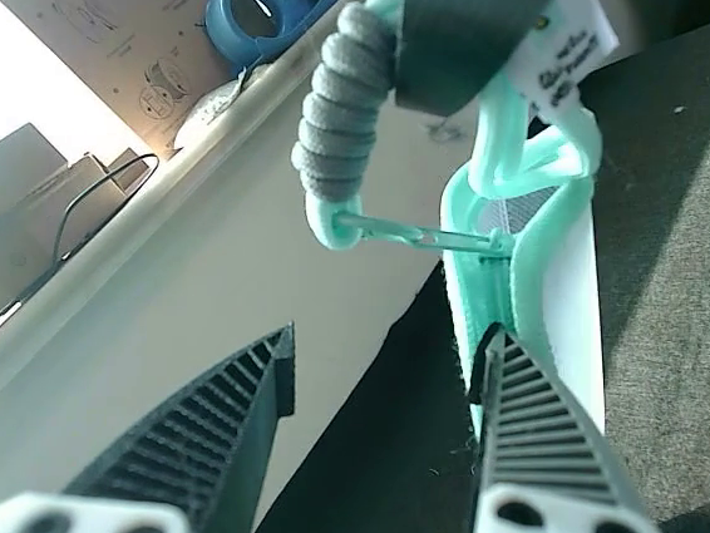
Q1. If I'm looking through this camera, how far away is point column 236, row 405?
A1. I'd estimate 4.2 inches.

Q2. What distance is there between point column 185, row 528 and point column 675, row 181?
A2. Looks like 18.7 inches.

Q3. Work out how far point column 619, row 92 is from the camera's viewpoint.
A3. Maybe 23.8 inches.

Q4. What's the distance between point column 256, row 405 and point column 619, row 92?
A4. Just about 24.3 inches.

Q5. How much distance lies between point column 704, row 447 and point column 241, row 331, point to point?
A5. The distance is about 13.6 inches.

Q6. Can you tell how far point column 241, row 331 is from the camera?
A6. Approximately 19.5 inches.

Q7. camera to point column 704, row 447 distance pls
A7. Depth: 11.5 inches.

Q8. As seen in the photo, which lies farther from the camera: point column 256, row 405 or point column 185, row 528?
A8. Point column 256, row 405 sits farther back.

